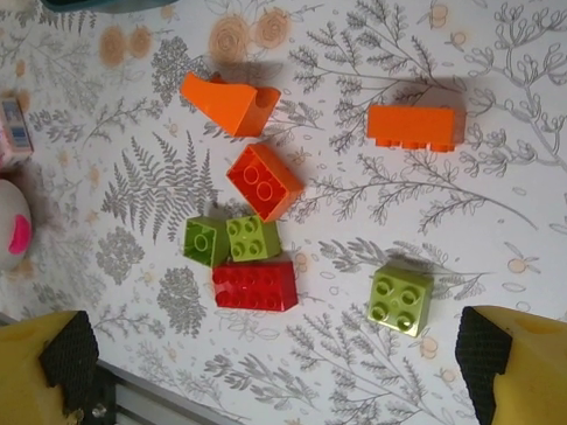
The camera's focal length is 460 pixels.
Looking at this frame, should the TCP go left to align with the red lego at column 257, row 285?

yes

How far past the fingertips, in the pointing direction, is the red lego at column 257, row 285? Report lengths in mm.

189

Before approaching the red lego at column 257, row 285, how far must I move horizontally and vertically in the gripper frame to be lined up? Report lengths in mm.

10 to the left, then 152 down

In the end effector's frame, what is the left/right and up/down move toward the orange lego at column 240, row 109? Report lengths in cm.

2.1 to the left, then 3.2 down

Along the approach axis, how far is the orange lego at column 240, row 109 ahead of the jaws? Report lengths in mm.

230

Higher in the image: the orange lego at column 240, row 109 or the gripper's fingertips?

the orange lego at column 240, row 109

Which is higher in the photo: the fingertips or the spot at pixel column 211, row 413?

the fingertips

